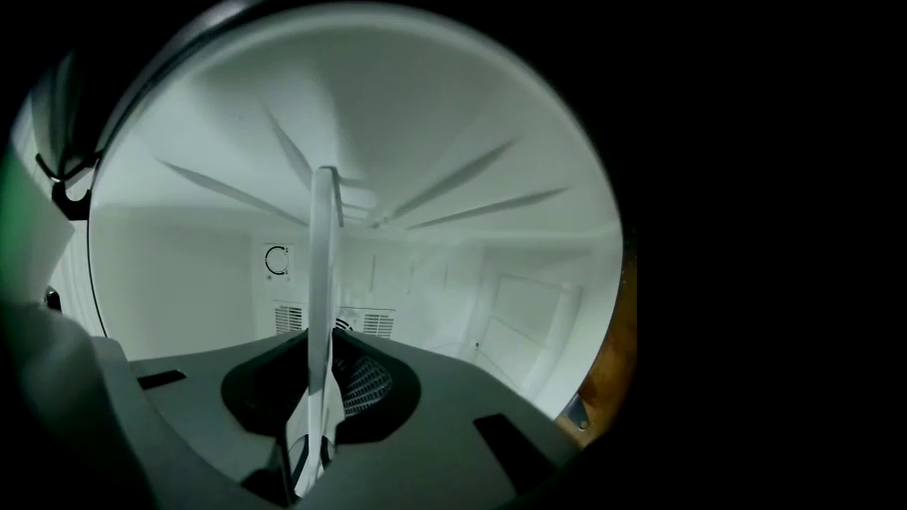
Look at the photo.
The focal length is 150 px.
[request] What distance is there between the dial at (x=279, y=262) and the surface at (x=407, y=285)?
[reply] 0.198 m
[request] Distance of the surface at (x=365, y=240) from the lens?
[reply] 0.209 m
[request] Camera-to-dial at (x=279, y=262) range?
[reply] 0.227 m
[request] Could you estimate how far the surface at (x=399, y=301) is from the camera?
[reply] 0.206 m
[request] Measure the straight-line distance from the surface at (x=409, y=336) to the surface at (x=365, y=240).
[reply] 0.173 m
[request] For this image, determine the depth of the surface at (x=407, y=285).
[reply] 0.203 m
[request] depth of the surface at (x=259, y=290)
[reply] 0.236 m
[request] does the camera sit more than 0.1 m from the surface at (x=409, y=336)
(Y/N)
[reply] Y
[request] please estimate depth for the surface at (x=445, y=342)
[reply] 0.194 m
